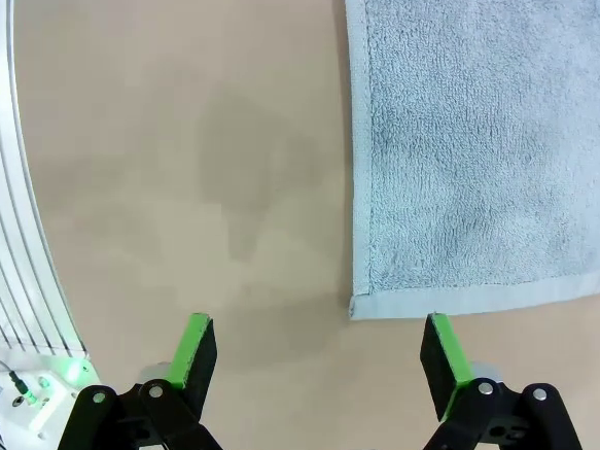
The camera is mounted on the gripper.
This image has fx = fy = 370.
1. Which one is farther, camera-wise: the spot at x=86, y=436 or the spot at x=397, y=7? Tell me briefly.
Probably the spot at x=397, y=7.
2. Need depth of the spot at x=107, y=207 from the camera. (in mm) Answer in a sentence.
Its depth is about 160 mm.
3. what depth is the spot at x=548, y=116 at
(in mm) Answer in a sentence.
I'd estimate 140 mm.
4. Going by depth from the camera, is the spot at x=283, y=275 the nearer one relative to the spot at x=182, y=139? (Y/N)
N
5. In this picture, how far from the camera is the spot at x=59, y=274 in mm? Tell me briefly.
About 174 mm.
6. So how far is the spot at x=86, y=436 from the spot at x=107, y=207 in mm? Answer in a sentence.
It comes to 114 mm.
7. What's the straight distance from the spot at x=397, y=7 over to the spot at x=283, y=275 in mm? Tell me briefly.
About 126 mm, straight-line.
